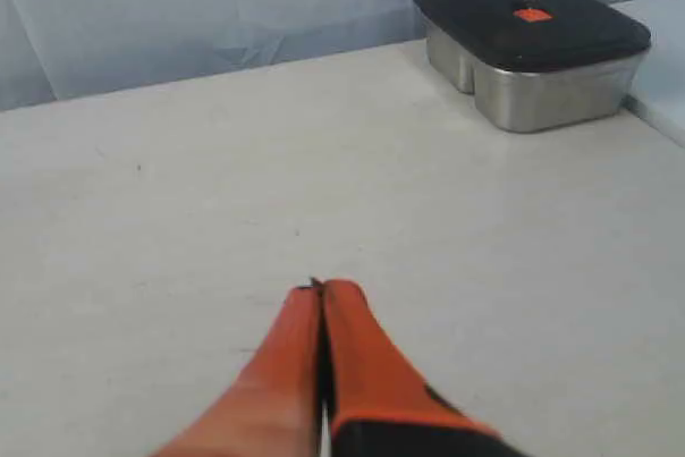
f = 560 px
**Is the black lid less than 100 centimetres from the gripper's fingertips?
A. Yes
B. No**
A. Yes

